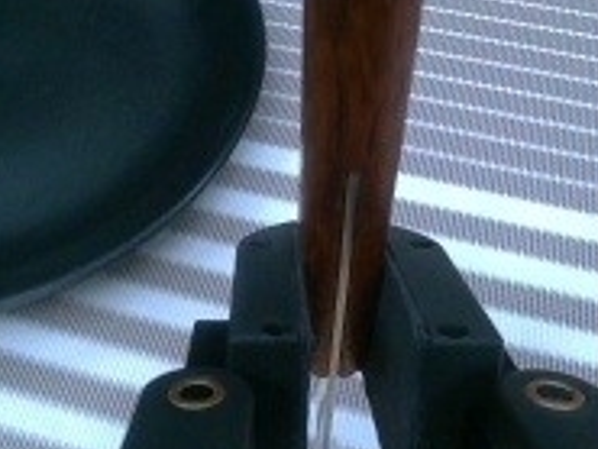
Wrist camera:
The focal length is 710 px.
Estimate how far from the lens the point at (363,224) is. 8.3 cm
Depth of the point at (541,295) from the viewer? 23.0 cm
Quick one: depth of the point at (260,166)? 25.7 cm
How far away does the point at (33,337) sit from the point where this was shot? 22.0 cm
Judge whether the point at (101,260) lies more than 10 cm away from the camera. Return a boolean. True
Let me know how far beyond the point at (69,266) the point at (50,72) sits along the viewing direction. 6.6 cm
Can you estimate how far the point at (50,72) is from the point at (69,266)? 10.1 cm
